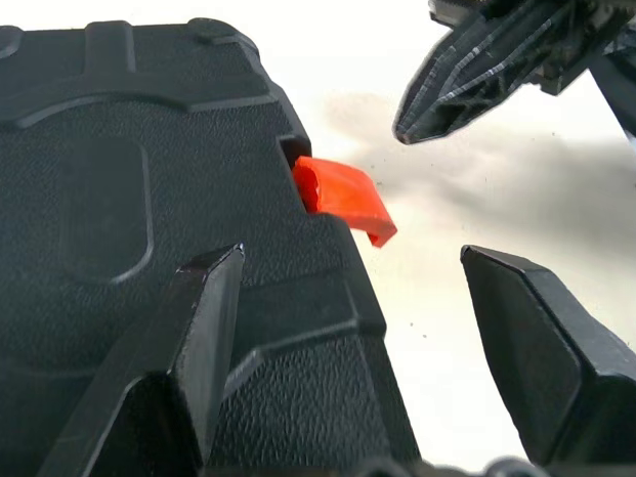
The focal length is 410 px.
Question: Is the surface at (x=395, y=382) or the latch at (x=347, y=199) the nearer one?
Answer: surface at (x=395, y=382)

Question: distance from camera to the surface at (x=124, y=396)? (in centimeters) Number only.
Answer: 5.6

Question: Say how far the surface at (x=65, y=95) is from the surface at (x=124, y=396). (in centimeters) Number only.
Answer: 12.6

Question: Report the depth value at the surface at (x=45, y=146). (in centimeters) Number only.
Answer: 12.8

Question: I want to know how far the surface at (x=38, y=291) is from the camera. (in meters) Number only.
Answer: 0.100

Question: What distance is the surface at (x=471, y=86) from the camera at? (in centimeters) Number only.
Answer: 13.0

